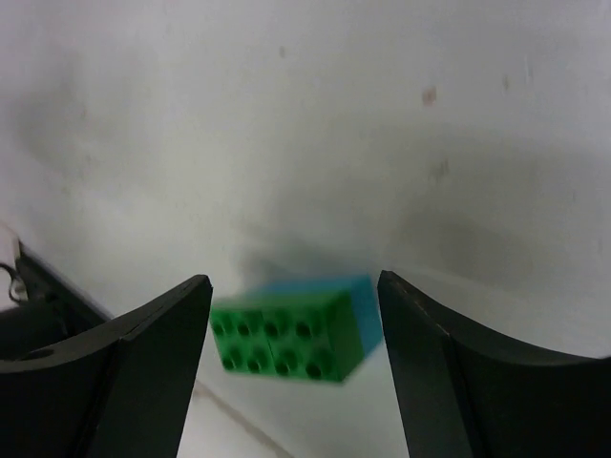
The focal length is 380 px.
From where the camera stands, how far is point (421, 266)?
14.9cm

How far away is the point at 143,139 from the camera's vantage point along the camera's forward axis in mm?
235

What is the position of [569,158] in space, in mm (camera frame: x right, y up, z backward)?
(81, 23, -115)

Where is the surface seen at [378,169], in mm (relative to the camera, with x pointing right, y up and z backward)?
(29, 25, -151)

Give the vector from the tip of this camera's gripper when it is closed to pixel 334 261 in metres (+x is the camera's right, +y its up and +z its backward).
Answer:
(0.018, 0.005, -0.024)

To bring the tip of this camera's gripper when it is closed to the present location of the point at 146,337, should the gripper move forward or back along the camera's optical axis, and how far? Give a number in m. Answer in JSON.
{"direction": "back", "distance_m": 0.058}

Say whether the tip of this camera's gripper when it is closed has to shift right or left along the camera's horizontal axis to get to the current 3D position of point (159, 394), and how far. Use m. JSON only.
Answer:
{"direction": "left", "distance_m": 0.034}

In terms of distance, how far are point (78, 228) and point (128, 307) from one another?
8.2 cm

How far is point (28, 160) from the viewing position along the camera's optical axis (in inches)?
13.34

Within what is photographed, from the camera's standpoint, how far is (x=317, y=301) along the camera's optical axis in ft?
0.466

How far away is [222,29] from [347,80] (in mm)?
74

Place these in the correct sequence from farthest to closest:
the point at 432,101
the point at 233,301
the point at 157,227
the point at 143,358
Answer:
the point at 157,227
the point at 233,301
the point at 432,101
the point at 143,358

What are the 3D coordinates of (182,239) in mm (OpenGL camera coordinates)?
(-77, -5, -234)

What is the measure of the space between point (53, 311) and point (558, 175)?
0.386 m

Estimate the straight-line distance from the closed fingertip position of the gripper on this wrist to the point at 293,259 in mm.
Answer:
38

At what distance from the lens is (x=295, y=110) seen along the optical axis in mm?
167

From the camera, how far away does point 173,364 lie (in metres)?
0.108

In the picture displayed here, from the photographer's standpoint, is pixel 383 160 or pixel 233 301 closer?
pixel 383 160

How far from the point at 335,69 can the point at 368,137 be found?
3.1 centimetres

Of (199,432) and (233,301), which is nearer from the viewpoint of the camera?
(233,301)

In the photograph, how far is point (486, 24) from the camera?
0.120 meters

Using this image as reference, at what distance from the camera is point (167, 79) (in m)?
0.210

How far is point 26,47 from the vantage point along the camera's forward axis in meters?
0.295

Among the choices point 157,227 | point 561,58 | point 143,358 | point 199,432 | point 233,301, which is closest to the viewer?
point 143,358

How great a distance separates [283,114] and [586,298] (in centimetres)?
13.6

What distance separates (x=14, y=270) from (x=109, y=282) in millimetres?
193
